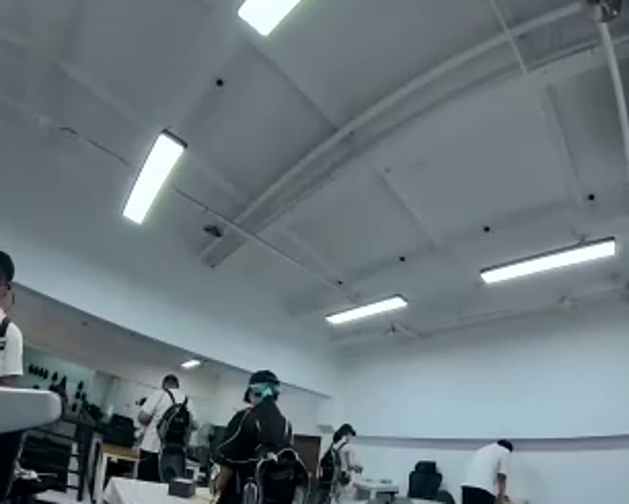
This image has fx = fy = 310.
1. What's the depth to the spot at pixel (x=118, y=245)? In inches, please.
150.0 in
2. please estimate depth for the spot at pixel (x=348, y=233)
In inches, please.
142.7 in
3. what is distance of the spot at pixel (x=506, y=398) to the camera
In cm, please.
302.0 cm
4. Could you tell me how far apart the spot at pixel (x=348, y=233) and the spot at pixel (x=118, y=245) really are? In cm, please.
283.7 cm
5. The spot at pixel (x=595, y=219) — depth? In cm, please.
234.7 cm
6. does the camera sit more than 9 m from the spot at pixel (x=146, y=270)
no
